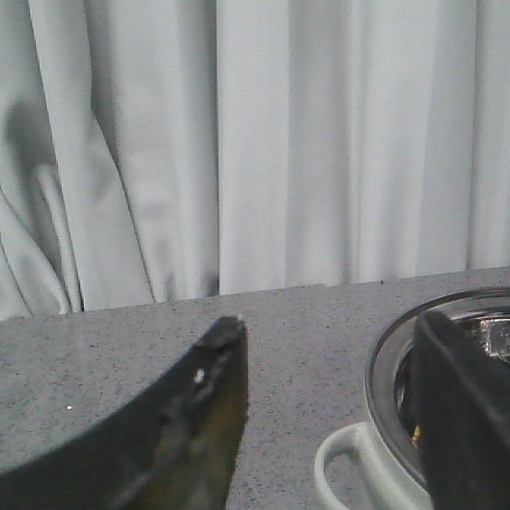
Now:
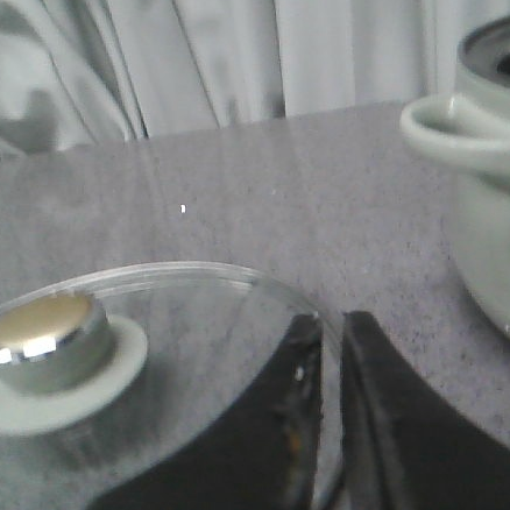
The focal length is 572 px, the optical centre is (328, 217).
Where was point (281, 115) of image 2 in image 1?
[215, 291]
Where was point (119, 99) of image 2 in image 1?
[60, 272]
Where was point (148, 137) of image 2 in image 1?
[83, 311]
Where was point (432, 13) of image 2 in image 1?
[357, 212]
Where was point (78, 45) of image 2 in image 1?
[27, 224]
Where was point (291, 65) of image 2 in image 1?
[229, 250]
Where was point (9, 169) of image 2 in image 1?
out of view
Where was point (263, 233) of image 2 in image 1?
hidden
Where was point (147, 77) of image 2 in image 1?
[91, 257]
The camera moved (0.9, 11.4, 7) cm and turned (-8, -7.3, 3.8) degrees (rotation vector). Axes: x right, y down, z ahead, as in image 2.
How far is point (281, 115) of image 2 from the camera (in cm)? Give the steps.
Same point in image 1: (215, 291)
Lens distortion: small
Without the rotation = (215, 291) rotated by (8, 7.3, -3.8) degrees = (292, 215)
Parallax in y = 215 − 115 = 100 px
Pixels from centre = 215 − 217 = -2 px
Depth = (focal length × move down − pixels from centre × move ahead) ÷ parallax = (572 × 11.4 − (-2) × 7) ÷ 100 = (6520.8 − (-14)) ÷ 100 = 6534.8 ÷ 100 = 65.3 cm
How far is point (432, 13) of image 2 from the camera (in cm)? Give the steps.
Same point in image 1: (357, 212)
Lens distortion: small
Without the rotation = (357, 212) rotated by (8, 7.3, -3.8) degrees = (429, 126)
Parallax in y = 126 − 13 = 113 px
Pixels from centre = 126 − 217 = -91 px
Depth = (focal length × move down − pixels from centre × move ahead) ÷ parallax = (572 × 11.4 − (-91) × 7) ÷ 113 = (6520.8 − (-637)) ÷ 113 = 7157.8 ÷ 113 = 63.3 cm
